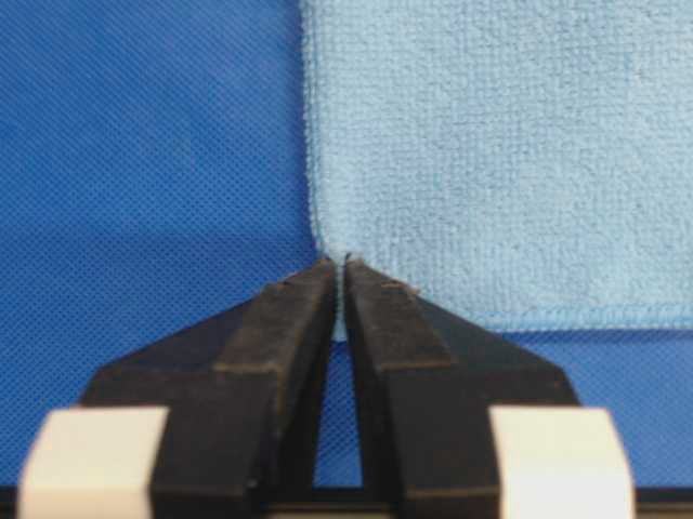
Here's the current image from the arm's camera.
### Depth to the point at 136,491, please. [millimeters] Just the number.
66

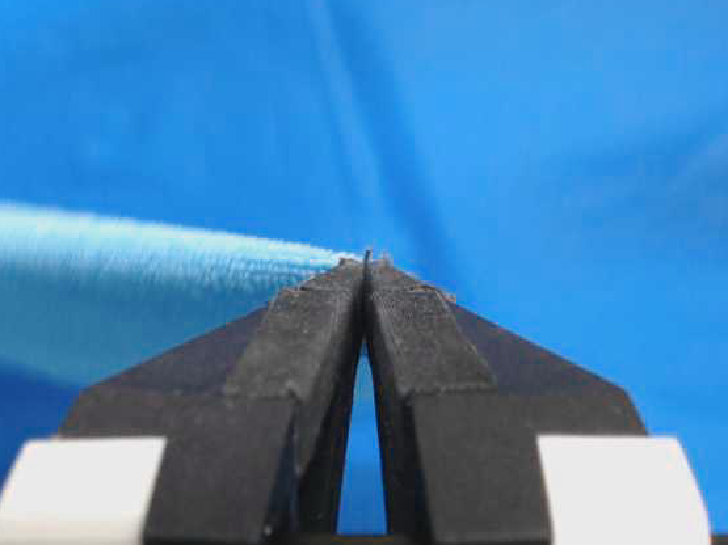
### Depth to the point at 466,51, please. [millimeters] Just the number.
371

